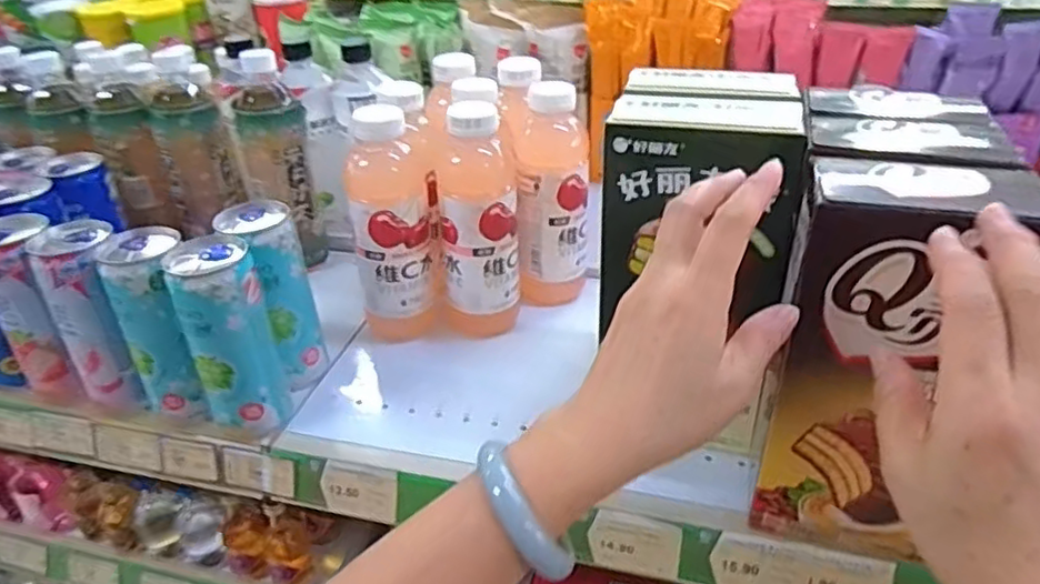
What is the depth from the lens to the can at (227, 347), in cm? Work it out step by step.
Edge pixels: (198, 238), (260, 435)
Actual span across the line of sight ≈ 15.0 cm
Apparent span = √((260 − 198)² + (435 − 238)²) = 207 px
Focal length ≈ 710 px
Depth = focal length × actual span / apparent span = 710 × 15.0 / 207 = 51.4 cm
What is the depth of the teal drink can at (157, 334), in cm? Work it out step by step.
Edge pixels: (137, 227), (166, 415)
Actual span across the line of sight ≈ 14.0 cm
Apparent span = √((166 − 137)² + (415 − 227)²) = 190 px
Depth = focal length × actual span / apparent span = 710 × 14.0 / 190 = 52.3 cm
